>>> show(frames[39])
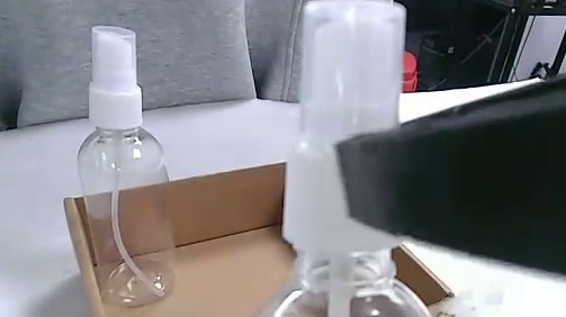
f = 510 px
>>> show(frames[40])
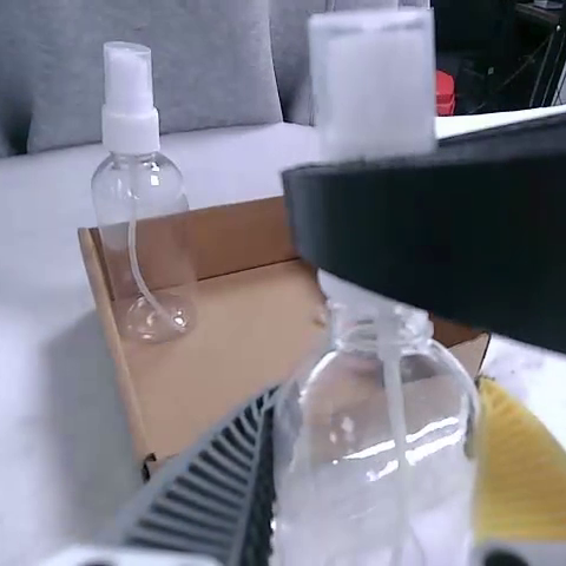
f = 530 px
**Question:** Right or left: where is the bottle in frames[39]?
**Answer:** left

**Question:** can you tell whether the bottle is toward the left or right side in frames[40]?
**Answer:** left

